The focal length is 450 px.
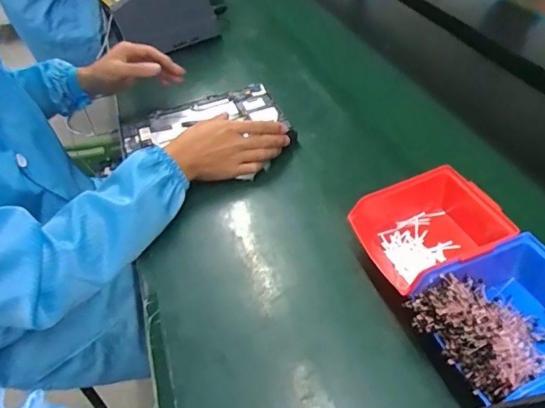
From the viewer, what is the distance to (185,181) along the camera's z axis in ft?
1.941

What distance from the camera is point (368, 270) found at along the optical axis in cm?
50.6

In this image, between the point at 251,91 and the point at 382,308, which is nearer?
the point at 382,308

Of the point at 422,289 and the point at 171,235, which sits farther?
the point at 171,235

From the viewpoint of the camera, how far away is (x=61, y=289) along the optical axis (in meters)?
0.508

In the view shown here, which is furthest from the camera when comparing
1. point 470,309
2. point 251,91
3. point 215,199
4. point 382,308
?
point 251,91

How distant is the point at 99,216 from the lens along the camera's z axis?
0.530 meters

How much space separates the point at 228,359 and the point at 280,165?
0.300 metres

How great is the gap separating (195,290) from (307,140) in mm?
294

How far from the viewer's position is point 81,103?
2.535 ft

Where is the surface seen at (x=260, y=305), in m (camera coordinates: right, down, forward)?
(-0.012, 0.107, 0.485)

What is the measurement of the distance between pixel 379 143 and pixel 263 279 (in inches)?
11.04

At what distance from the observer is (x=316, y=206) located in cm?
58.9

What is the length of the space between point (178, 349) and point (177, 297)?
0.061 metres

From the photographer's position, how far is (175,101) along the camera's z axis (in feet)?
2.757

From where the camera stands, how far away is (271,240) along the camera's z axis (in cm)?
55.3

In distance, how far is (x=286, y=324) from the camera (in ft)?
1.525

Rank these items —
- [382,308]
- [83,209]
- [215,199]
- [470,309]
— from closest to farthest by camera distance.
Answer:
[470,309] < [382,308] < [83,209] < [215,199]

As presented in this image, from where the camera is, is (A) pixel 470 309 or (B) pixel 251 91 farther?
(B) pixel 251 91

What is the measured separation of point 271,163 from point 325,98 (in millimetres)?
197

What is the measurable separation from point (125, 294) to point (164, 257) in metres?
0.222

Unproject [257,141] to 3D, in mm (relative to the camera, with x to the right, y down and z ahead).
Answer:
(-20, -86, 615)

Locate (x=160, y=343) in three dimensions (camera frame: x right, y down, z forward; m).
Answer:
(-0.113, 0.141, 0.469)
